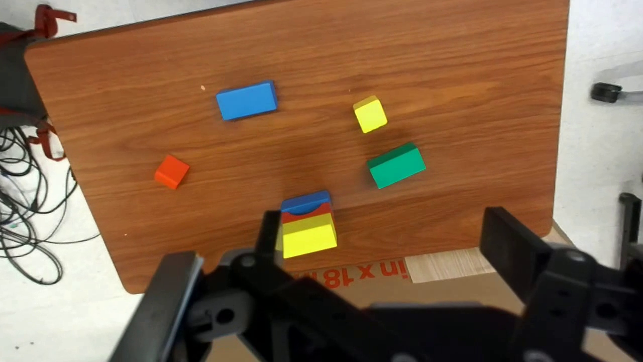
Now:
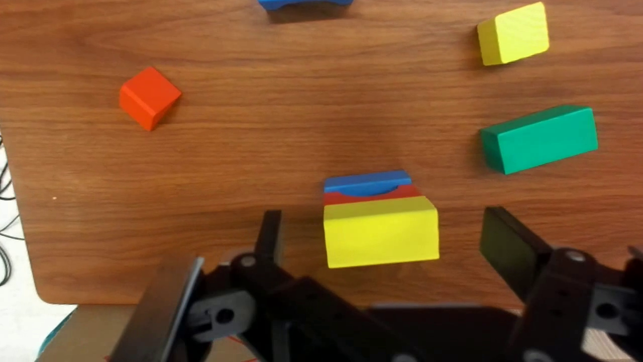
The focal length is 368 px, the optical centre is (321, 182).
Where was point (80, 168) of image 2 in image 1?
[138, 216]
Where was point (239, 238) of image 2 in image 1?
[239, 240]
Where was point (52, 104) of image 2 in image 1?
[115, 183]
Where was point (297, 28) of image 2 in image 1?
[249, 122]
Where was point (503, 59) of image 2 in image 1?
[363, 131]
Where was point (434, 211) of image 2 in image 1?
[332, 224]
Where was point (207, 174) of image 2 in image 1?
[213, 208]
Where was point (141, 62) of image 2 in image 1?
[162, 152]
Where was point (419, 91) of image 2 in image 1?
[327, 145]
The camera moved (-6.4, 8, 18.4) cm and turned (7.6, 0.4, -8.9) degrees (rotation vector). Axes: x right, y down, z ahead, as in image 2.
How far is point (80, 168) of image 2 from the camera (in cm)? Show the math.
Same point in image 1: (138, 216)
Lens distortion: small
With the camera's turn undone = (138, 216) rotated by (-7.6, -0.4, 8.9) degrees = (125, 236)
Shift in y = 236 - 168 = 68 px
Pixels from centre = 236 - 182 = 54 px
Depth = (focal length · move down - pixels from centre · move ahead) / shift = (368 · 8 - 54 · 18.4) / 68 = (2944 - 993.6) / 68 = 1950.4 / 68 = 28.7 cm
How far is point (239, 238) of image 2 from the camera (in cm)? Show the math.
Same point in image 1: (239, 240)
Lens distortion: small
With the camera's turn undone = (239, 240) rotated by (-7.6, -0.4, 8.9) degrees = (222, 277)
Shift in y = 277 - 238 = 39 px
Pixels from centre = 277 - 182 = 95 px
Depth = (focal length · move down - pixels from centre · move ahead) / shift = (368 · 8 - 95 · 18.4) / 39 = (2944 - 1748) / 39 = 1196 / 39 = 30.7 cm
